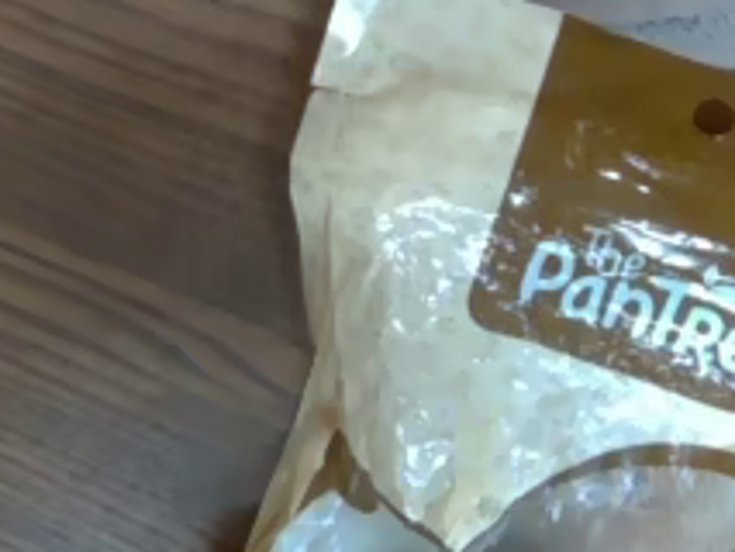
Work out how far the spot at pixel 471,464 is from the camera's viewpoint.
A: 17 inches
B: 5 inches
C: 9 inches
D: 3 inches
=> C
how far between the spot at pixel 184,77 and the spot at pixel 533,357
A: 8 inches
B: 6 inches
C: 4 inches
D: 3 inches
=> C
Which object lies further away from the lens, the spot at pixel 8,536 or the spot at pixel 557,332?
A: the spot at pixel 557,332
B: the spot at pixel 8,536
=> B
